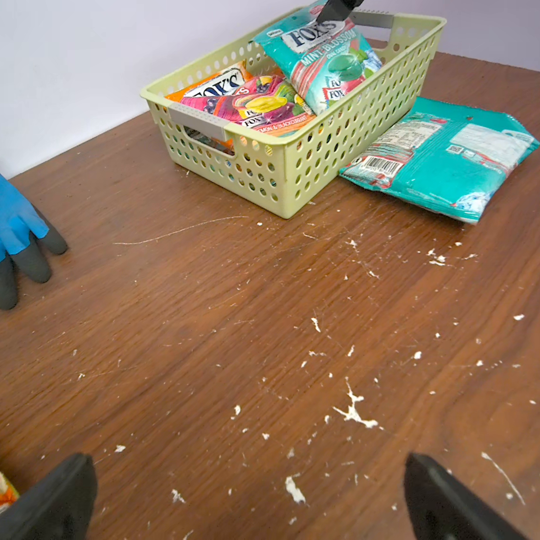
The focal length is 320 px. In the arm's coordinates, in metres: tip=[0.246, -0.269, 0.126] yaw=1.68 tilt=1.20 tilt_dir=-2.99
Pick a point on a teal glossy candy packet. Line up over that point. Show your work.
Teal glossy candy packet: at (446, 155)
Spot straight below the gripper: (267, 520)
Gap right in the picture ≈ 0.185 m
Gap up in the picture ≈ 0.260 m
Picture right, in the arm's axes = (cos(yaw), sin(yaw)) = (cos(1.68), sin(1.68)) = (-0.109, 0.994)
Picture up, in the arm's axes = (-sin(yaw), cos(yaw)) = (-0.994, -0.109)
Move = gap right * picture right + gap up * picture up = 0.185 * (-0.109, 0.994) + 0.260 * (-0.994, -0.109) = (-0.279, 0.156) m
Goal = tip + move = (0.246, -0.269) + (-0.279, 0.156) = (-0.033, -0.113) m
Distance to move = sqrt((-0.279)^2 + 0.156^2) = 0.320 m
Lined up before moving (within 0.02 m)? 0.320 >= 0.02, so no
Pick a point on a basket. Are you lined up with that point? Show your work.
Basket: at (277, 172)
Spot straight below the gripper: (267, 520)
Gap right in the picture ≈ 0.023 m
Gap up in the picture ≈ 0.230 m
Picture right, in the arm's axes = (cos(yaw), sin(yaw)) = (cos(1.68), sin(1.68)) = (-0.109, 0.994)
Picture up, in the arm's axes = (-sin(yaw), cos(yaw)) = (-0.994, -0.109)
Move = gap right * picture right + gap up * picture up = 0.023 * (-0.109, 0.994) + 0.230 * (-0.994, -0.109) = (-0.231, -0.002) m
Goal = tip + move = (0.246, -0.269) + (-0.231, -0.002) = (0.015, -0.271) m
Distance to move = sqrt((-0.231)^2 + (-0.002)^2) = 0.231 m
Lined up (within 0.02 m)? 0.231 >= 0.02, so no
